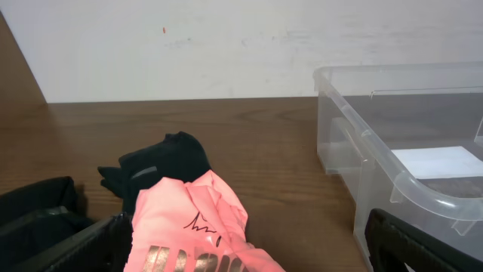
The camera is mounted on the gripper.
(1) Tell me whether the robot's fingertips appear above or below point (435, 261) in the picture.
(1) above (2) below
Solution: (1) above
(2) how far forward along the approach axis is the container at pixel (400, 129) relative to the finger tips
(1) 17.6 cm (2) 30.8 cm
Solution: (2) 30.8 cm
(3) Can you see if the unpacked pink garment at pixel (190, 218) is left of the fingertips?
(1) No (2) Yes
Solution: (2) Yes
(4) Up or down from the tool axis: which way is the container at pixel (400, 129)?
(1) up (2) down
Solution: (2) down
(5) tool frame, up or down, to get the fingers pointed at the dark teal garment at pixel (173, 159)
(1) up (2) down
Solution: (2) down
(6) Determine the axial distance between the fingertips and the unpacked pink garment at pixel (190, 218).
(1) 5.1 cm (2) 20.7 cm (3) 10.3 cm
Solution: (3) 10.3 cm
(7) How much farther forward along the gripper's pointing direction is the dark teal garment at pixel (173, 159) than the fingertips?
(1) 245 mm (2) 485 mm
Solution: (1) 245 mm
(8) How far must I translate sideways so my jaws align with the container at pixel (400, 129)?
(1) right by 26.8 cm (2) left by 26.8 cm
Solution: (1) right by 26.8 cm
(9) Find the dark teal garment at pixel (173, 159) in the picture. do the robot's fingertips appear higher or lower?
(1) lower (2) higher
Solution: (1) lower
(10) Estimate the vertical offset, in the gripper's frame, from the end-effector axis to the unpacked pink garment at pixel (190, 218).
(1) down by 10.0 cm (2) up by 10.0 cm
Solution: (1) down by 10.0 cm
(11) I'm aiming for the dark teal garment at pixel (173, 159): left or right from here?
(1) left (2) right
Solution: (1) left
